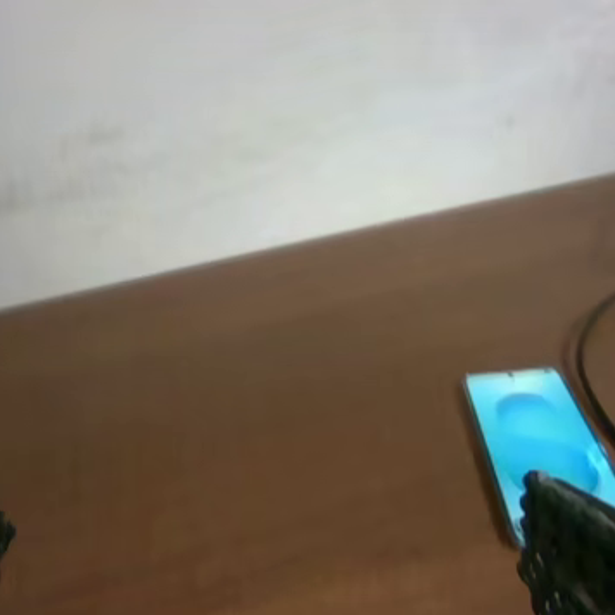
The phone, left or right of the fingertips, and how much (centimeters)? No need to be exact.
Right by 18 centimetres.
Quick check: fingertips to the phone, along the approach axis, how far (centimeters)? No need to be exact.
23 centimetres.
